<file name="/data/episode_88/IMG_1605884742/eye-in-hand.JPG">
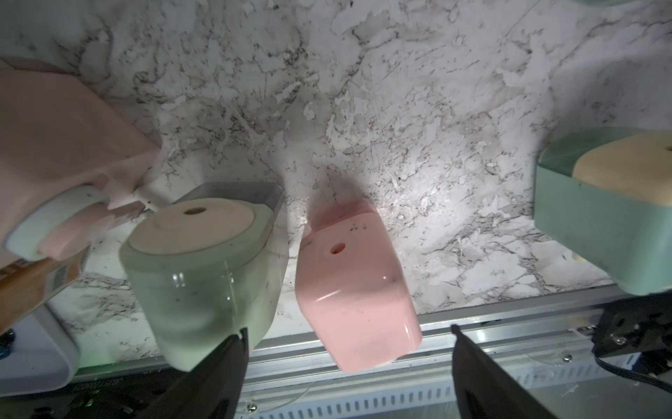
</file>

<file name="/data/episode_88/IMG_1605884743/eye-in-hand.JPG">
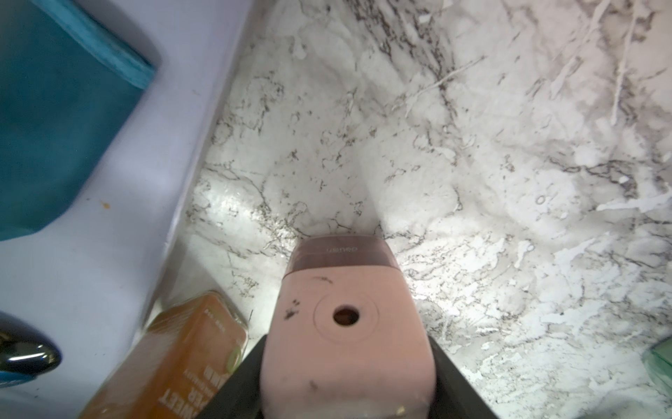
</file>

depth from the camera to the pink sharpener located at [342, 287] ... 8.3 cm
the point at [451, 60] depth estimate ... 10.4 cm
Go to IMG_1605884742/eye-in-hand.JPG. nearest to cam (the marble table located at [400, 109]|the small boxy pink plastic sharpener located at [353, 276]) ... the small boxy pink plastic sharpener
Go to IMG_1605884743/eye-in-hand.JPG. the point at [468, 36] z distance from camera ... 10.1 cm
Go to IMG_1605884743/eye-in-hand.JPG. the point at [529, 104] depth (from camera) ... 11.4 cm
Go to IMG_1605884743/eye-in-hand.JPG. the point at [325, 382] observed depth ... 6.1 cm
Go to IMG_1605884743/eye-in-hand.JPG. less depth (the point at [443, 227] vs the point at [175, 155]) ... the point at [175, 155]
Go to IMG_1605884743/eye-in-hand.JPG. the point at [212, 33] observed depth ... 9.4 cm
